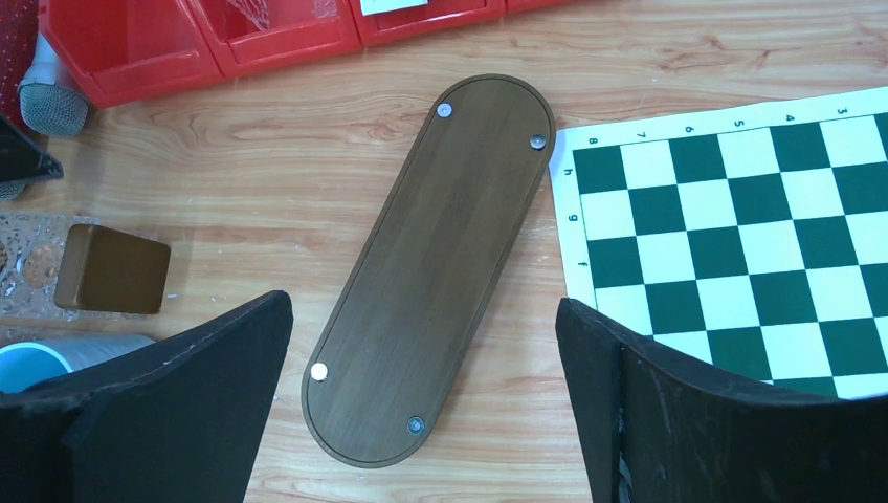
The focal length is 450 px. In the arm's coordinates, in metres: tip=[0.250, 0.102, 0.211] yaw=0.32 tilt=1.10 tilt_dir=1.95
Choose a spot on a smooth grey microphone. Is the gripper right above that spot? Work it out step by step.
Smooth grey microphone: at (53, 100)
Spot straight below the gripper: (460, 326)
Error right in the image ≈ -0.344 m
Error up in the image ≈ 0.192 m
Image right, in the arm's axes = (cos(yaw), sin(yaw)) = (cos(0.32), sin(0.32)) = (0.949, 0.315)
Image up, in the arm's axes = (-sin(yaw), cos(yaw)) = (-0.315, 0.949)
Move = error right × image right + error up × image up = -0.344 × (0.949, 0.315) + 0.192 × (-0.315, 0.949) = (-0.387, 0.074) m
Goal = tip + move = (0.250, 0.102) + (-0.387, 0.074) = (-0.137, 0.176) m
Distance to move = √((-0.387)² + 0.074²) = 0.394 m
Lined up (within 0.02 m)? 0.394 ≥ 0.02, so no
